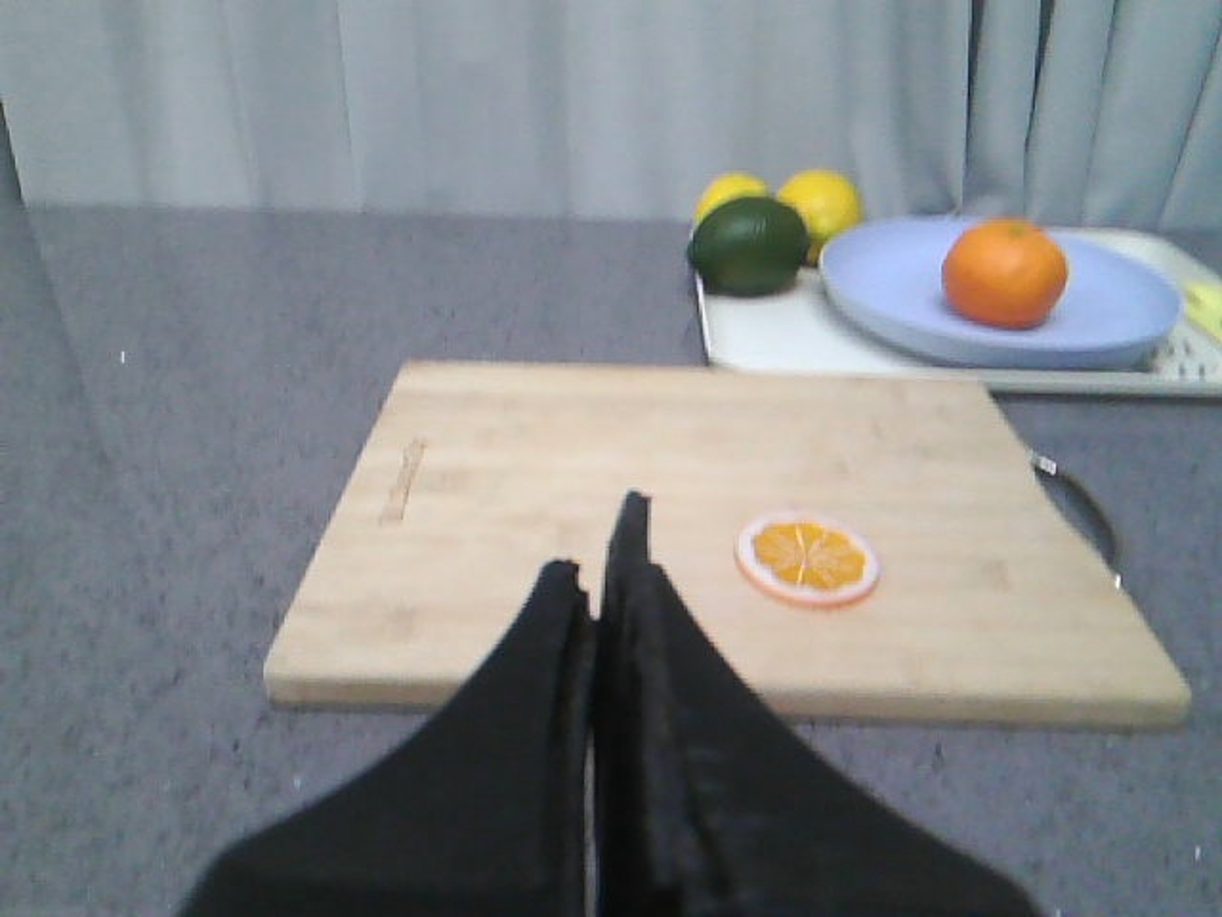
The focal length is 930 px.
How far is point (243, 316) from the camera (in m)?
0.64
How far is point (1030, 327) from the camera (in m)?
0.61
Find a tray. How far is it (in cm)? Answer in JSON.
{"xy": [787, 333], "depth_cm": 63.2}
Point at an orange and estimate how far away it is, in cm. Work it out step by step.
Position in the image: (1003, 268)
Edges: (951, 246), (1057, 299)
Span in pixels = sqrt((1057 - 951)^2 + (299 - 246)^2) = 119 px
True span ≈ 7.2 cm
Depth = focal length * true span / span in pixels = 930 * 7.2 / 119 = 56.3 cm
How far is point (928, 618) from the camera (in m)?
0.36
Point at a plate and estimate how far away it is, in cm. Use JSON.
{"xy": [881, 268], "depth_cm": 69.4}
